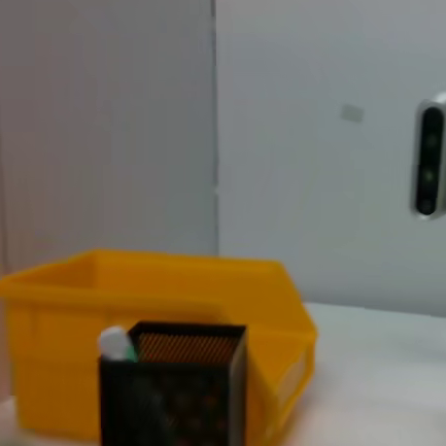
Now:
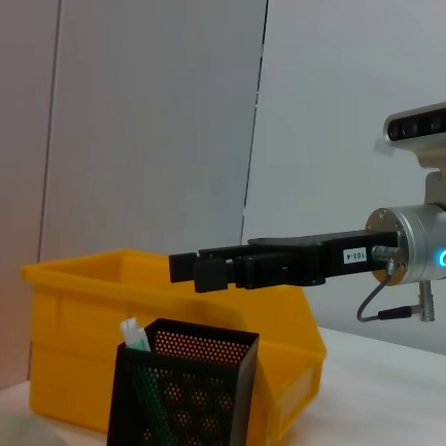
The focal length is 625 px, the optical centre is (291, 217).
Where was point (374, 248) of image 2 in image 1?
moved
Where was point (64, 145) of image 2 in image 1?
[18, 148]
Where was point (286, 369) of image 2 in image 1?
[278, 353]
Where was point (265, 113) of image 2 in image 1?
[226, 92]
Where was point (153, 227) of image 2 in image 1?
[124, 222]
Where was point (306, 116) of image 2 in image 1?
[269, 91]
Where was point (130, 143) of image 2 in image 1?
[89, 138]
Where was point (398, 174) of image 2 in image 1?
[368, 140]
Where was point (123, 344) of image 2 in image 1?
[104, 356]
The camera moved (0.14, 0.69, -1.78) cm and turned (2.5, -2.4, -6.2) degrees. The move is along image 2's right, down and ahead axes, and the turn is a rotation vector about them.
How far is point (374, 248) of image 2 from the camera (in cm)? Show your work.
In image 1: it moved, so can't triangulate
Depth: about 46.3 cm
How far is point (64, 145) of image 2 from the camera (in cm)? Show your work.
In image 1: (18, 148)
Lens distortion: small
With the camera's turn undone = (18, 148) rotated by (-2.5, 2.4, 6.2) degrees = (57, 149)
Disparity in x = 57 - 64 = -7 px, too small to triangulate
Depth: about 58.0 cm
